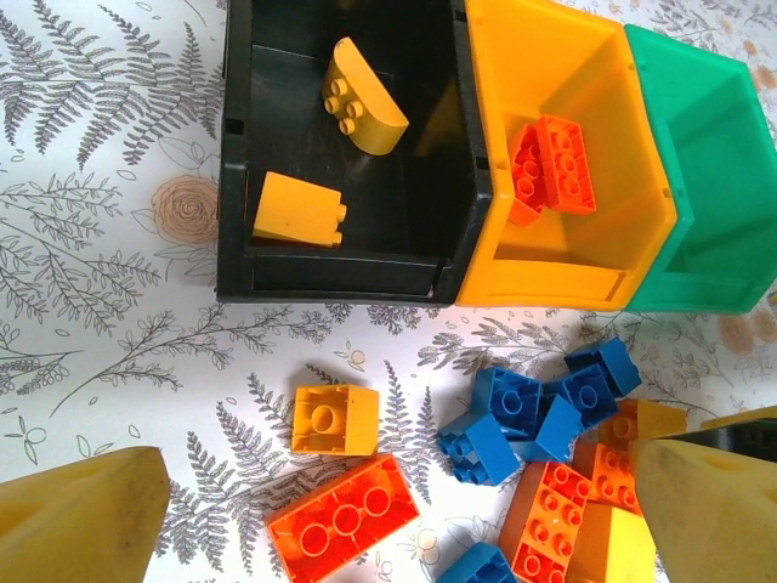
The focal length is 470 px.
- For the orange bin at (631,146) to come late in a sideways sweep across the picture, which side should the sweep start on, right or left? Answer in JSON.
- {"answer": "left"}
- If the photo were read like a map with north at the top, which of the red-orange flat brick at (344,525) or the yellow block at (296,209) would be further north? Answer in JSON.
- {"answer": "the yellow block"}
